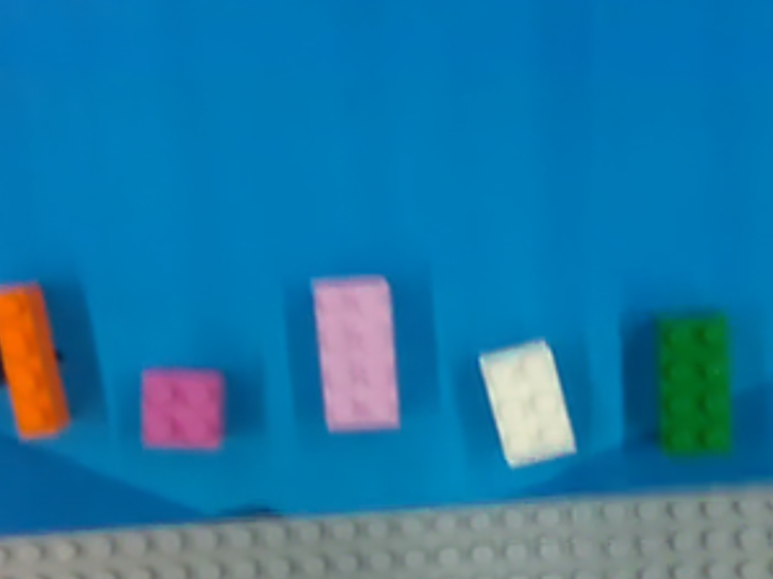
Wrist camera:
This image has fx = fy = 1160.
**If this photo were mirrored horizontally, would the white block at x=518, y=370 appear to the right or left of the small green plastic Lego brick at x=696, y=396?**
right

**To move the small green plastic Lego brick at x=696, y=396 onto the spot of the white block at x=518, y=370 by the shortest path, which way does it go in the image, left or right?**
left

